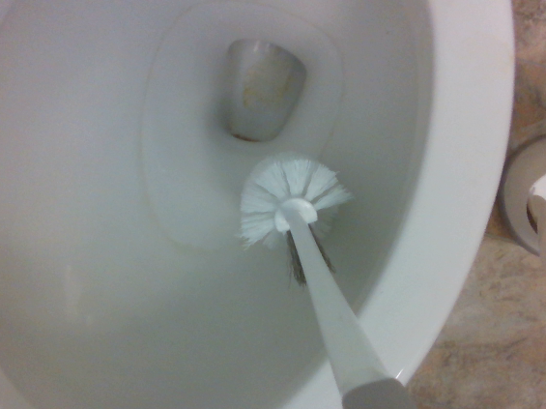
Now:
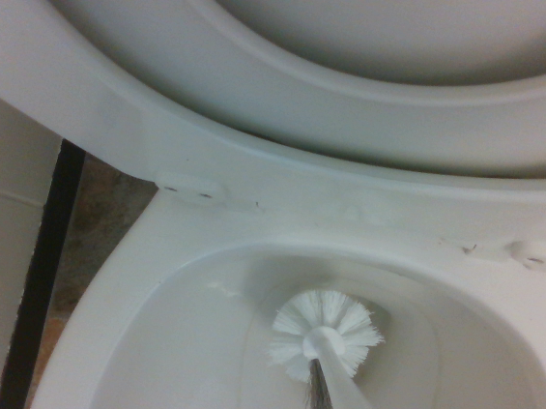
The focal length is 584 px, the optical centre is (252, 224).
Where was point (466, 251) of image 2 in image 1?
out of view
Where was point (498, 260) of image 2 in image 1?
out of view
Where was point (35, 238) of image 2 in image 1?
out of view
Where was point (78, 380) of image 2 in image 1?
out of view
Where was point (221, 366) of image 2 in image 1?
[125, 77]
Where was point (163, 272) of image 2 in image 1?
out of view
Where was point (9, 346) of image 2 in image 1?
out of view
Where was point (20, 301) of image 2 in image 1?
out of view
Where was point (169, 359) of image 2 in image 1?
[64, 36]
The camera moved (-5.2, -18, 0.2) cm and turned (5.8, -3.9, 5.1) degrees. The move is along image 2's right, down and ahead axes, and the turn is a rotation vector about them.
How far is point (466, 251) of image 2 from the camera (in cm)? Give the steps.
In image 1: out of view, so can't triangulate
Estimated depth ≈ 32.6 cm
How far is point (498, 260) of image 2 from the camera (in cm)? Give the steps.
In image 1: out of view, so can't triangulate
Estimated depth ≈ 31.8 cm
